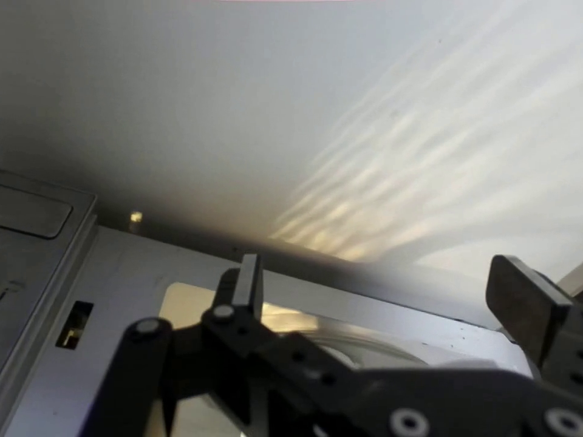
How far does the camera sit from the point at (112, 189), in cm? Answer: 26.3 cm from the camera.
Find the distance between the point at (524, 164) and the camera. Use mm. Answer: About 238 mm from the camera.
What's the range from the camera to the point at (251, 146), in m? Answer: Around 0.236 m.
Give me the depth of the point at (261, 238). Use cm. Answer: Close to 29.3 cm.
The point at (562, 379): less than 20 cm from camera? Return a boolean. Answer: true
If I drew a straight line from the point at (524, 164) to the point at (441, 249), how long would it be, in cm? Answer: Just about 8.3 cm.
